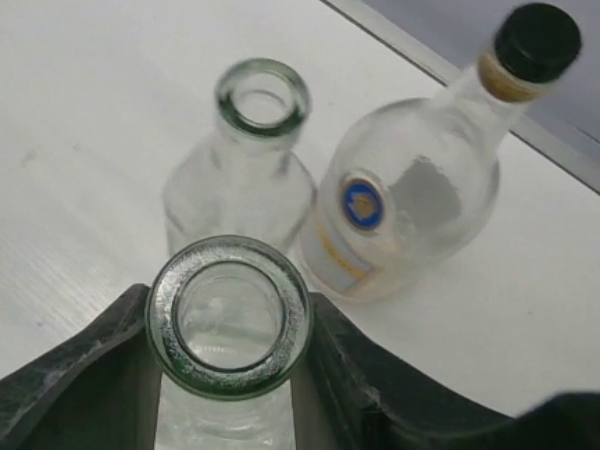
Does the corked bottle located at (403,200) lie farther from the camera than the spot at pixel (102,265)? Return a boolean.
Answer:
false
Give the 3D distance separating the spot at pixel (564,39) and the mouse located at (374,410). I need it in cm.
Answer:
The camera can't see the mouse from here.
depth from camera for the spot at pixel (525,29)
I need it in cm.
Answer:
about 22 cm
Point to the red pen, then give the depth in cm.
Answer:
This photo doesn't show any red pen.
